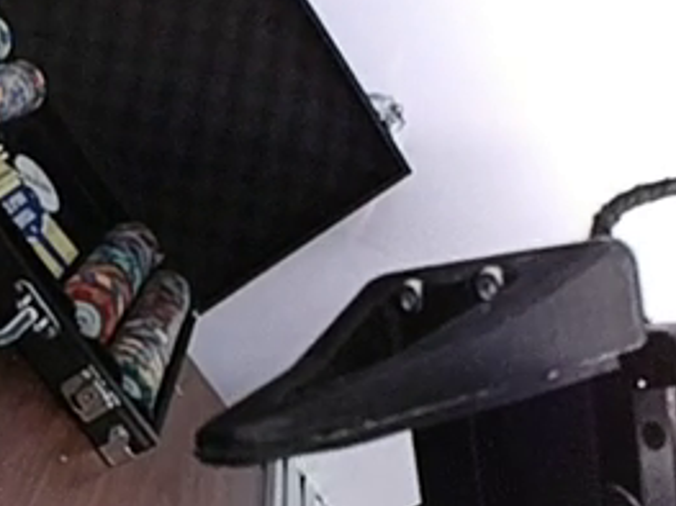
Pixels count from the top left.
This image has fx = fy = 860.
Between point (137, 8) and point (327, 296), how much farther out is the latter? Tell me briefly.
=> 4.2 inches behind.
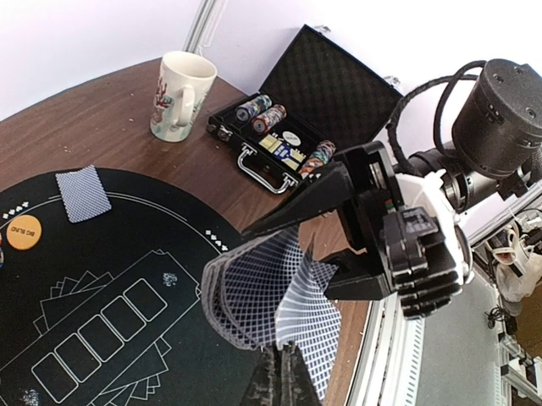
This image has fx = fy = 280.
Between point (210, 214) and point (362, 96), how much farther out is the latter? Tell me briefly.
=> 7.8 inches behind.
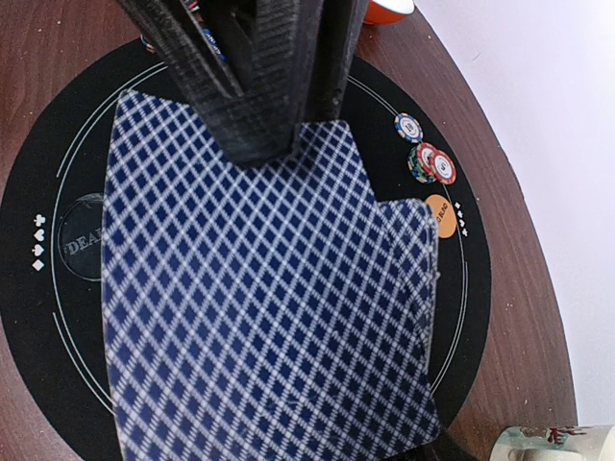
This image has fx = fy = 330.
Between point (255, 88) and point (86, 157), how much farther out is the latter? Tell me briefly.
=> 5.4 inches behind.
